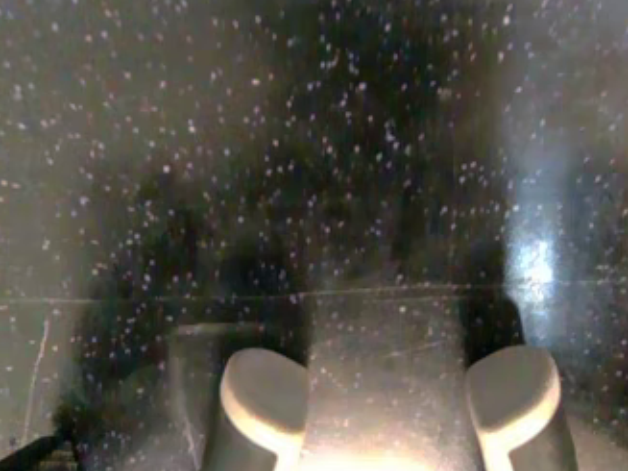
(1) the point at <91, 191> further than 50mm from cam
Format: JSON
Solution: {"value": true}
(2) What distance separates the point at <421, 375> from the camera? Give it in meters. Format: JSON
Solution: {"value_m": 0.091}
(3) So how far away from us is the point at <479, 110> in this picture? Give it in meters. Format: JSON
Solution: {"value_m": 0.078}
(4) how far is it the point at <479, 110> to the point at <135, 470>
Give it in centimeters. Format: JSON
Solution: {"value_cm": 7.4}
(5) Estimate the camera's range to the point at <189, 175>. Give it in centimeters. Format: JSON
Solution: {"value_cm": 8.2}
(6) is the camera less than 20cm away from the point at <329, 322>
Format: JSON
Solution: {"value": true}
